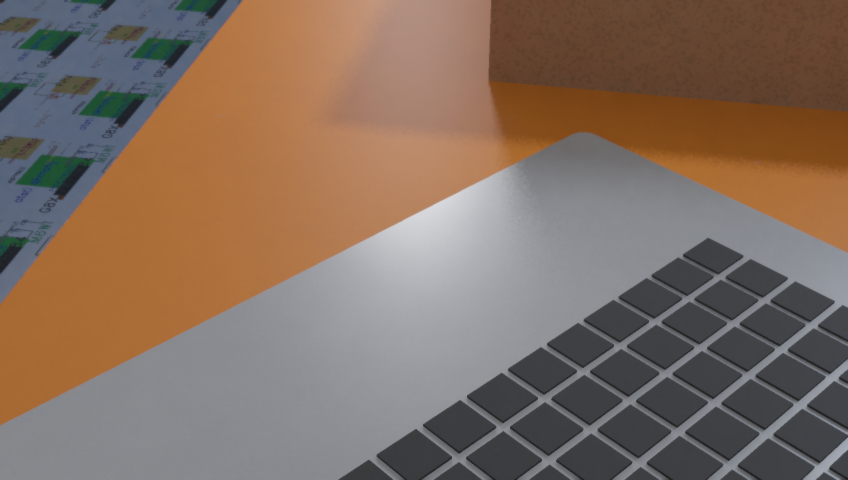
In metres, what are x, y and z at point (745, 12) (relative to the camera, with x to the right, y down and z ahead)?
(0.150, -0.106, 0.521)

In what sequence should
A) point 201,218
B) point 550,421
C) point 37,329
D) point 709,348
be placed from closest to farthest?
point 550,421 < point 709,348 < point 37,329 < point 201,218

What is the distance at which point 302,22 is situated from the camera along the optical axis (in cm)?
62.6

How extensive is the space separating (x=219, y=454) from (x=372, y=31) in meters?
0.33

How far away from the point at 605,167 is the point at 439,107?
0.10m

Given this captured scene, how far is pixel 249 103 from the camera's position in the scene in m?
0.55

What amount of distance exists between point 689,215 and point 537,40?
0.481 ft

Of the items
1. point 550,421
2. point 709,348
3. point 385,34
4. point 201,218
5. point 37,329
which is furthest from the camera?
point 385,34

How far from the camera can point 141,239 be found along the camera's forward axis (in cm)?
45.1

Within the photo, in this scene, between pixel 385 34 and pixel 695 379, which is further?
pixel 385 34

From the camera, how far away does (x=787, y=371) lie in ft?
1.20

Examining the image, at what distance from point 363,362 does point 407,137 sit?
0.17 m

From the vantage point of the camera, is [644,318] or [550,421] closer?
[550,421]

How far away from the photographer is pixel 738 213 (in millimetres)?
444

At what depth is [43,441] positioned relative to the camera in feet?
1.12

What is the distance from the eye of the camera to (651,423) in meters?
0.34

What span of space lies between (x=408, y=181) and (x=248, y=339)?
0.436 feet

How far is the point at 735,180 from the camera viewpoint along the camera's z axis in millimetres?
487

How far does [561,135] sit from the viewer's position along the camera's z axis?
520 millimetres

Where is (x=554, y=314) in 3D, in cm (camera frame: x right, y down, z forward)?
(4.6, 2.6, 39.1)

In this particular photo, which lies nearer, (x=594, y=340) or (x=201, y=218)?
(x=594, y=340)

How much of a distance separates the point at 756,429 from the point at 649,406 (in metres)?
0.03

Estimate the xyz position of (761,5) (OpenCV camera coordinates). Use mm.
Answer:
(157, -109, 517)
